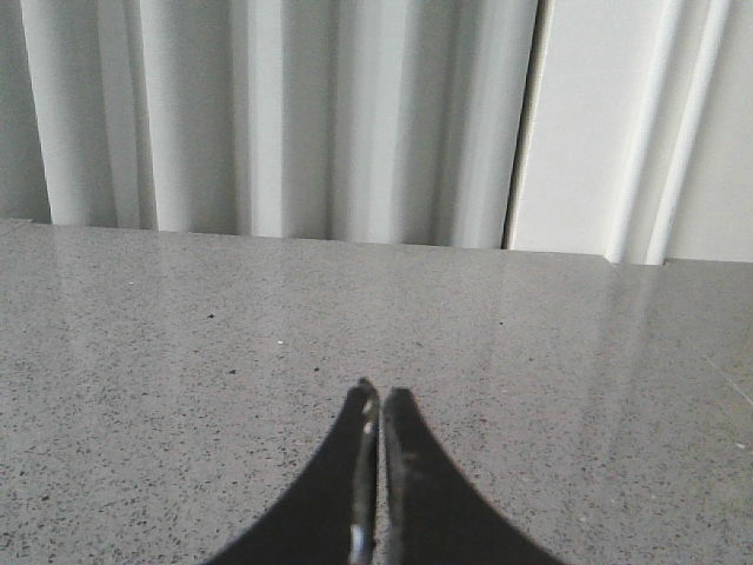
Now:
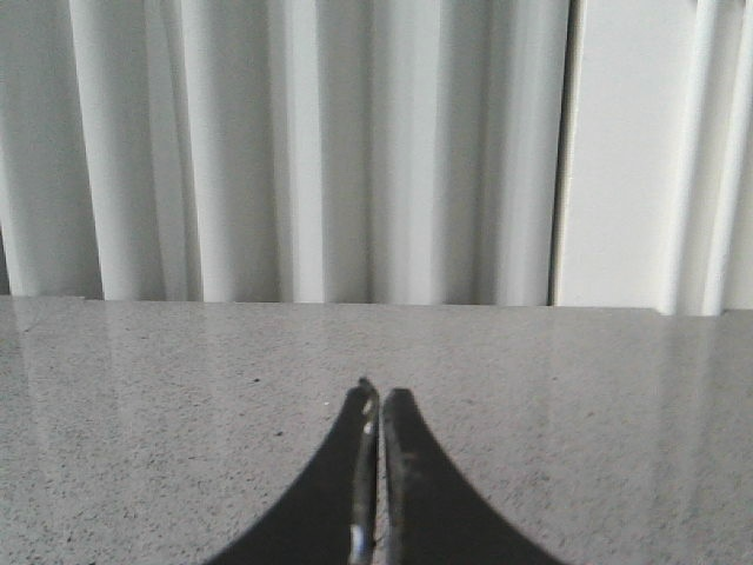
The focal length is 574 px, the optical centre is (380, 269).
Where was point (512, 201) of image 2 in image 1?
[474, 144]
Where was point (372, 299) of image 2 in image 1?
[330, 235]
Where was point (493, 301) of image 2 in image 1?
[449, 243]
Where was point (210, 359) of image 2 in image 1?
[163, 293]
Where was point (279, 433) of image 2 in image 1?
[232, 371]
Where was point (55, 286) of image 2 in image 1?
[1, 208]
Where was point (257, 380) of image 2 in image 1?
[211, 316]
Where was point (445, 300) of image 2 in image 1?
[402, 240]
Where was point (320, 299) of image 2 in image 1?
[278, 233]
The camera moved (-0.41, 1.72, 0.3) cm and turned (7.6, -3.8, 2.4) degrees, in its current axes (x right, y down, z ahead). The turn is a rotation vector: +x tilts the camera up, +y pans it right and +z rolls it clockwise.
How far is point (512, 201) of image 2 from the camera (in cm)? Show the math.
Same point in image 1: (474, 144)
Lens distortion: small
Without the rotation = (474, 144) rotated by (-7.6, 3.8, -2.4) degrees = (508, 216)
Shift in y = 216 - 201 = 15 px
Pixels from centre = 216 - 269 = -53 px
Depth = (focal length × move down - pixels from centre × move ahead) / shift = (574 × 1.72 - (-53) × 0.3) / 15 = (987.28 - (-15.9)) / 15 = 1003.18 / 15 = 66.9 cm
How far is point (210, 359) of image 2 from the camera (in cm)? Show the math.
Same point in image 1: (163, 293)
Lens distortion: small
Without the rotation = (163, 293) rotated by (-7.6, 3.8, -2.4) degrees = (205, 377)
Shift in y = 377 - 359 = 18 px
Pixels from centre = 377 - 269 = 108 px
Depth = (focal length × move down - pixels from centre × move ahead) / shift = (574 × 1.72 - 108 × 0.3) / 18 = (987.28 - 32.4) / 18 = 954.88 / 18 = 53.0 cm
